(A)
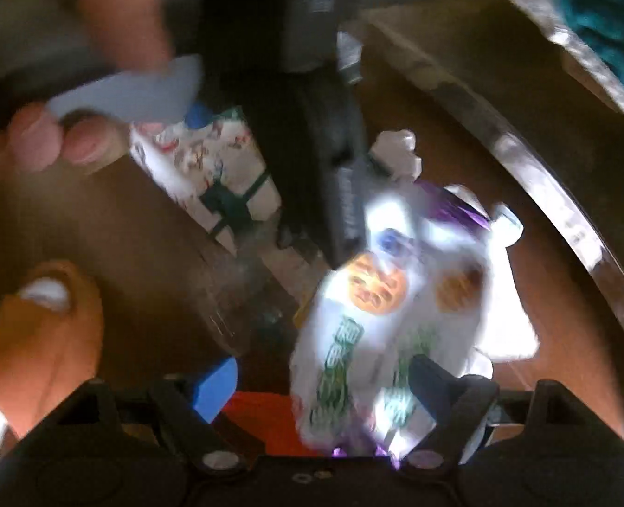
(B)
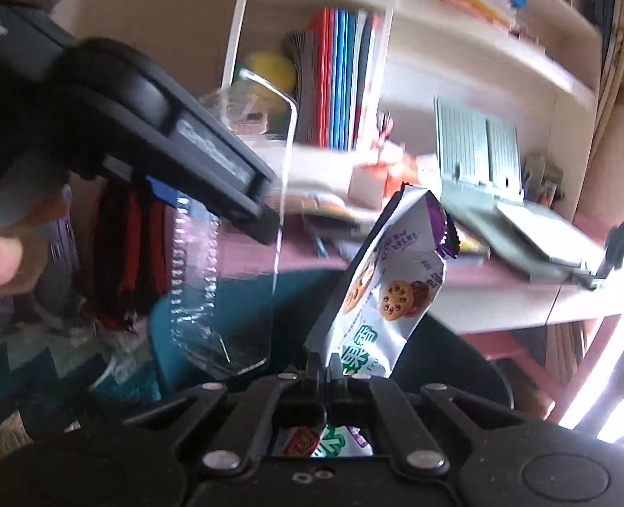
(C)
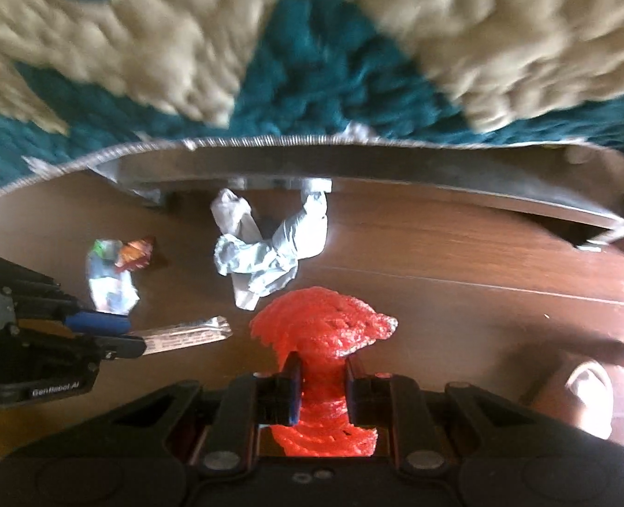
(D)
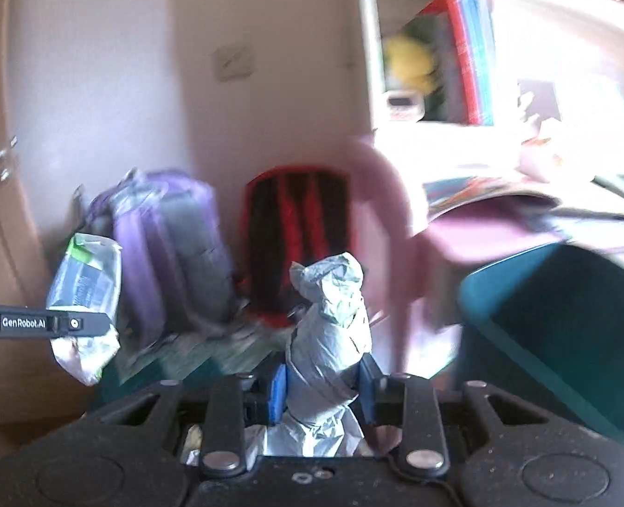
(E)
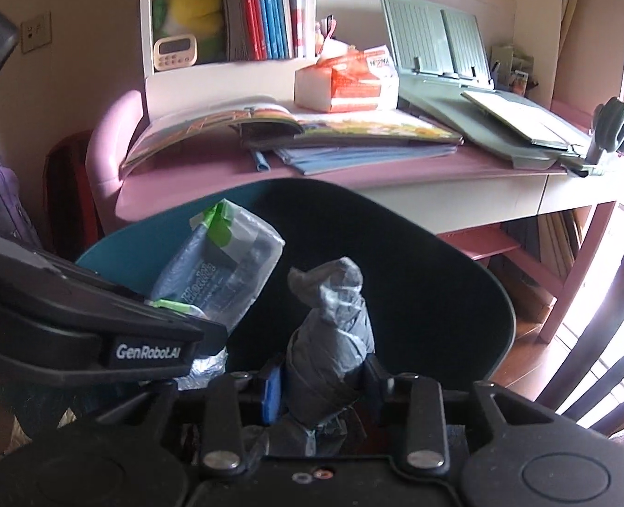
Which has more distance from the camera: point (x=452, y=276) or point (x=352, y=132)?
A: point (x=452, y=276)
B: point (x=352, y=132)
B
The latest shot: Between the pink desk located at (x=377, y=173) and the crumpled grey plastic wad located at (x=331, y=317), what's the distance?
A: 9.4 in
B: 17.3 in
A
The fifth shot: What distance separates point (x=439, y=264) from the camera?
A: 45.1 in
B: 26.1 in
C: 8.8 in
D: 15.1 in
C
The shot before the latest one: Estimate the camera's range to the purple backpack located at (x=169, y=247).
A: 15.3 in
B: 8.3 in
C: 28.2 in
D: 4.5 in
C
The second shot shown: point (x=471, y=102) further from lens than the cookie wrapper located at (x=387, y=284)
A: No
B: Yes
B
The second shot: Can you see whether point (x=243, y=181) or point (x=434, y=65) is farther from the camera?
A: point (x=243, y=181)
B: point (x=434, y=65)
B
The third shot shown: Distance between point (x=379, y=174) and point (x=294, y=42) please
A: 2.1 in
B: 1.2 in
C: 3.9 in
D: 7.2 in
D
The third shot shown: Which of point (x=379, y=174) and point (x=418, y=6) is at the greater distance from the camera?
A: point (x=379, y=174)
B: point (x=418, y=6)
A
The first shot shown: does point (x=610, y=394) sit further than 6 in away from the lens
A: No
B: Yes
B
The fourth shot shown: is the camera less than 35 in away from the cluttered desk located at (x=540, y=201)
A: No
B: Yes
B
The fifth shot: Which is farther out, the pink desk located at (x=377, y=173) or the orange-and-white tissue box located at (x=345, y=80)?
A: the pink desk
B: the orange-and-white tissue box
B
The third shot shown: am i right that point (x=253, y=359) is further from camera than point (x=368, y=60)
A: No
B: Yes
B
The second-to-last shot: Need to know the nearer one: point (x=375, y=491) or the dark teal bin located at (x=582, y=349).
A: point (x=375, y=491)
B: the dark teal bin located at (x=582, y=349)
A
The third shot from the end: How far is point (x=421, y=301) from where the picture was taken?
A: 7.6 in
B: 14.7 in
B
